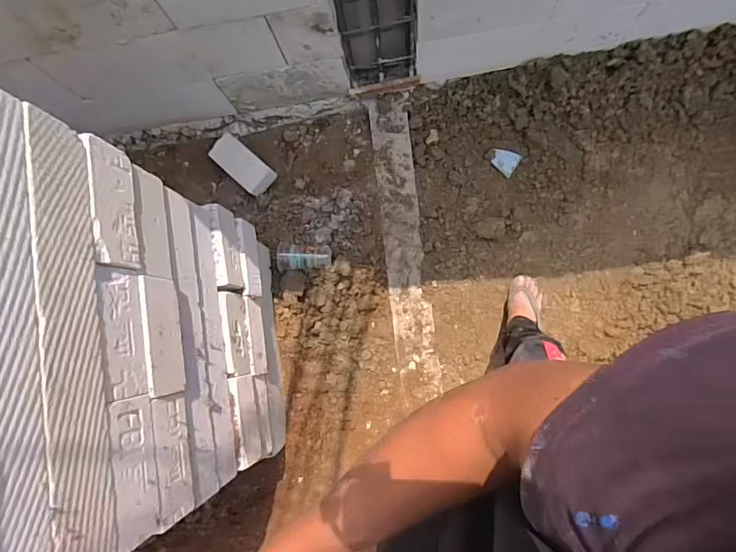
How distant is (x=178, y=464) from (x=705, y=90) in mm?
1562

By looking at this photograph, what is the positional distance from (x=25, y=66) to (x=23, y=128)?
677mm

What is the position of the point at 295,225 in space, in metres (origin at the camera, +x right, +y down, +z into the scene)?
(-0.220, -0.152, 1.349)

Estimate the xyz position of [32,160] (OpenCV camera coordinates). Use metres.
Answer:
(-0.406, -0.140, 0.539)

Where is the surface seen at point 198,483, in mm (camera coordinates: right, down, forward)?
(-294, 361, 775)

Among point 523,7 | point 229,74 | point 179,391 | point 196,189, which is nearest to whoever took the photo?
point 179,391

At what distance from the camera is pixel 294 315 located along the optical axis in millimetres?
1302

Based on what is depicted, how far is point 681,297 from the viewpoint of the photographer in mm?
1289

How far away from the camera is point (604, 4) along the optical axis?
1048 millimetres

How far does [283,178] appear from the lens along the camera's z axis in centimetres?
137.6

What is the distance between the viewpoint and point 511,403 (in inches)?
10.48

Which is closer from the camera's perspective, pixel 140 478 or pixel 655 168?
pixel 140 478

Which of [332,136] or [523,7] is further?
[332,136]

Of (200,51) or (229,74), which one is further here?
(229,74)

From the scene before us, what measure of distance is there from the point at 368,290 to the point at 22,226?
0.907 m

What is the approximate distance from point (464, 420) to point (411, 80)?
118.2 cm

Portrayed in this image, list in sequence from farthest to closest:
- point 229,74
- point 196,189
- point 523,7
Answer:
point 196,189
point 229,74
point 523,7

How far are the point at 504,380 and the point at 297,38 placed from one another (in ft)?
3.400

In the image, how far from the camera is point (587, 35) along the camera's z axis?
3.771 feet

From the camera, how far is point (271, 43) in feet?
3.513

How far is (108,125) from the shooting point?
51.02 inches

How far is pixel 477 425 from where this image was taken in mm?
283

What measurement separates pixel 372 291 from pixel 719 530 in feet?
3.920
